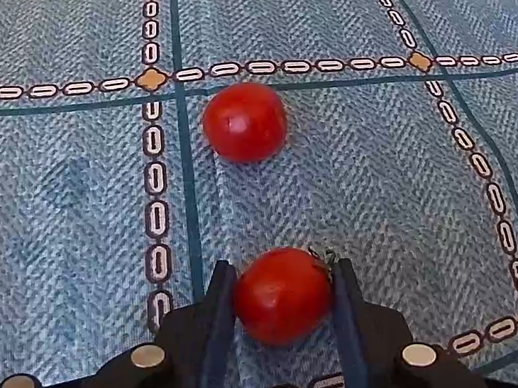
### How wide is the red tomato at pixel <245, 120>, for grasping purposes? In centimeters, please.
2.8 cm

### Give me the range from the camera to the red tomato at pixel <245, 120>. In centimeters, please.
14.3 cm

